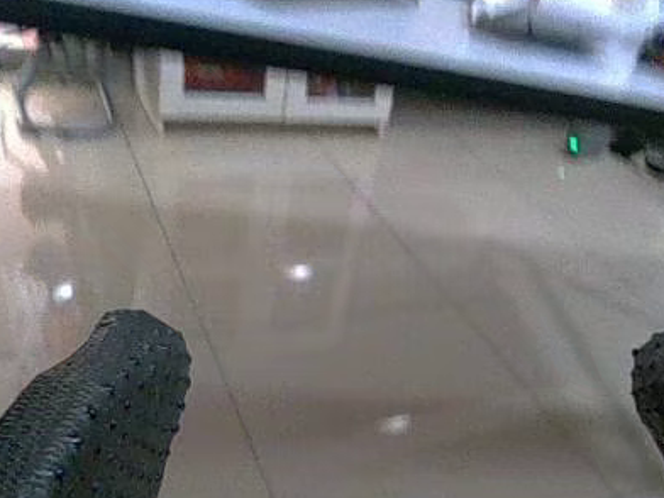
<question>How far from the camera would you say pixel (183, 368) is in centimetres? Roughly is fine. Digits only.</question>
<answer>10</answer>
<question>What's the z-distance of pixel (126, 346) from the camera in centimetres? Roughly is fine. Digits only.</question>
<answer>9</answer>
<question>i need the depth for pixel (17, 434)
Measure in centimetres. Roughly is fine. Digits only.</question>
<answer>7</answer>
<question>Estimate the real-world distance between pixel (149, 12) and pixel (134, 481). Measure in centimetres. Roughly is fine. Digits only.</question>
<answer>39</answer>
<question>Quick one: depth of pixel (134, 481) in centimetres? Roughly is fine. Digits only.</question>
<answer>8</answer>
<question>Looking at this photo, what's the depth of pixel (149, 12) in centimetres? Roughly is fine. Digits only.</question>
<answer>43</answer>
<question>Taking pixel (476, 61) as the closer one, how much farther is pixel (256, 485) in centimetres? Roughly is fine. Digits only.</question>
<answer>48</answer>
